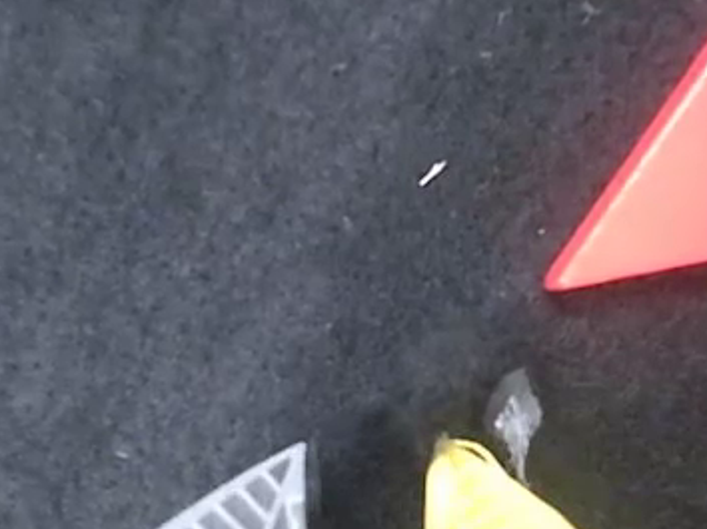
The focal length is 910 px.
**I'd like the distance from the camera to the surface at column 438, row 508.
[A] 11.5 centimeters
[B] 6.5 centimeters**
A

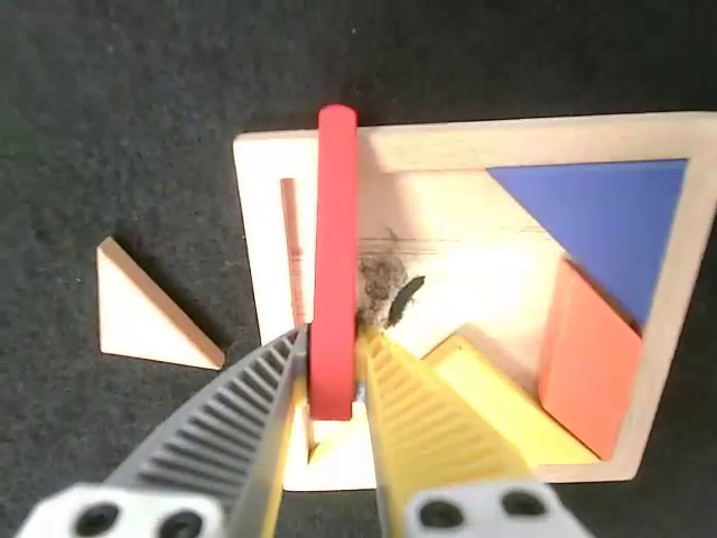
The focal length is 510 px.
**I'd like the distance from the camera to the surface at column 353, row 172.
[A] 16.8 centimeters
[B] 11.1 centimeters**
B

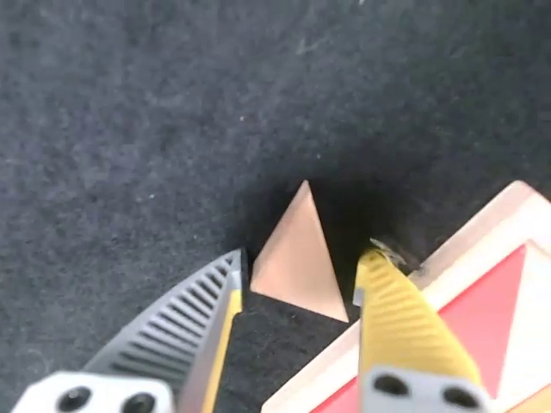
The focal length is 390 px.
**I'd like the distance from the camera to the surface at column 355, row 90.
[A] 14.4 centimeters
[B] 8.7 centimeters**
B

